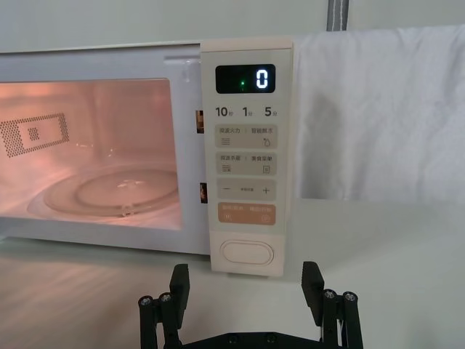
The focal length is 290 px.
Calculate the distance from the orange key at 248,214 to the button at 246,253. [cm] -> 4.7 cm
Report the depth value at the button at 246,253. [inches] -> 12.1 in
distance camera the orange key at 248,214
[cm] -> 29.1 cm
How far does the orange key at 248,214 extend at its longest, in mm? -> 58 mm
